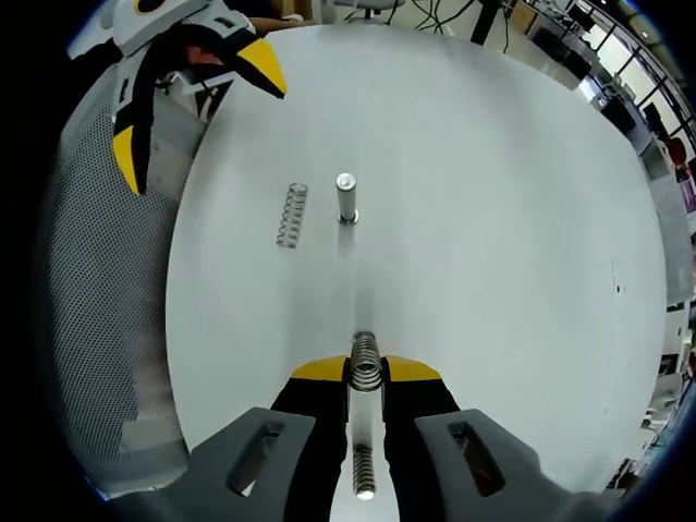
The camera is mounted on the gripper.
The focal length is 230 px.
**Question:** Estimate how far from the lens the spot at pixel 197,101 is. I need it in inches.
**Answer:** 24.8 in from the camera.

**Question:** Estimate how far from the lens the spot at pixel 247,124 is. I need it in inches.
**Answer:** 8.2 in from the camera.

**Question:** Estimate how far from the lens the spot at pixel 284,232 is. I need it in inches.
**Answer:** 7.1 in from the camera.

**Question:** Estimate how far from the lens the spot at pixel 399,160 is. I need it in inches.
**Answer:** 7.5 in from the camera.

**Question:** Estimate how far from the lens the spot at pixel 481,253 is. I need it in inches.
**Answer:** 6.8 in from the camera.

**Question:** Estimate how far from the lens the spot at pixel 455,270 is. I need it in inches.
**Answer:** 6.7 in from the camera.

